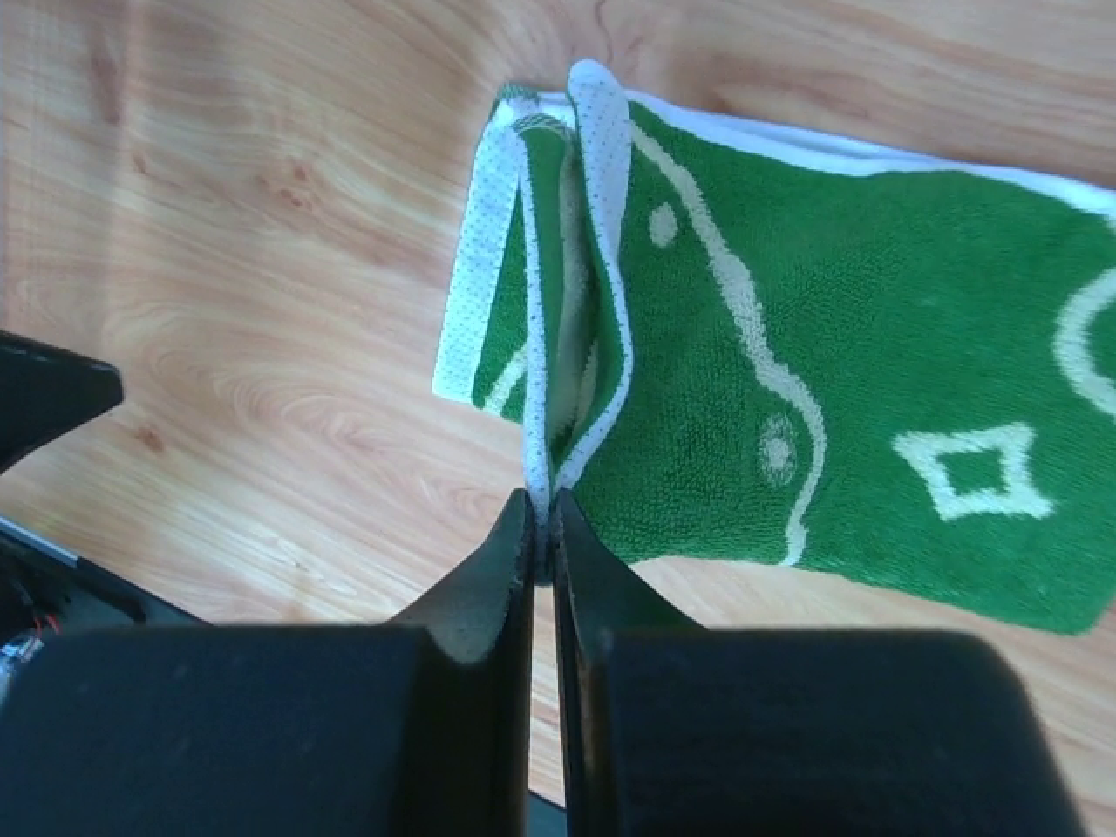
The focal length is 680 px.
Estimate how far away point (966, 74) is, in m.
0.188
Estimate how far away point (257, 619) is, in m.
0.386
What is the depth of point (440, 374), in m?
0.265
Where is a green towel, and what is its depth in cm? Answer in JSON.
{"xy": [792, 347], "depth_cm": 21.8}
